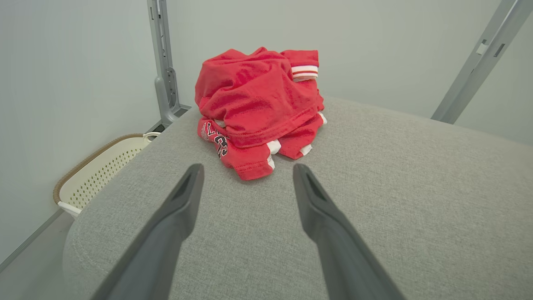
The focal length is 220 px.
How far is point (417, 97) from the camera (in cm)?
69.3
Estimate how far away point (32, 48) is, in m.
0.411
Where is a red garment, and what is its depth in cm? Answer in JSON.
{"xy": [251, 97], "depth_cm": 27.9}
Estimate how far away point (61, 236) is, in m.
0.562
